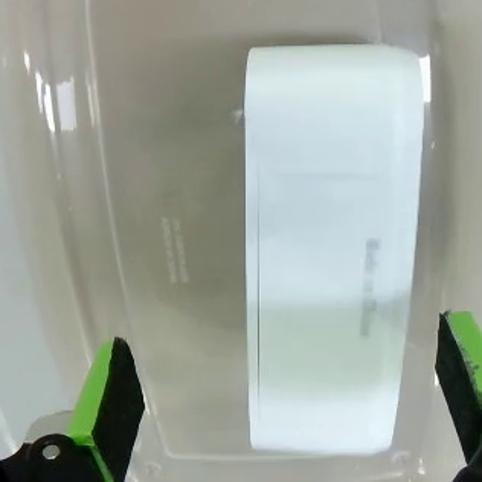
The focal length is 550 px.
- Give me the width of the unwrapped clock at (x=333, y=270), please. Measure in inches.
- 1.8 in.
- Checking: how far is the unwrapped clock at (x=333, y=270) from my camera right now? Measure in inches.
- 5.9 in.
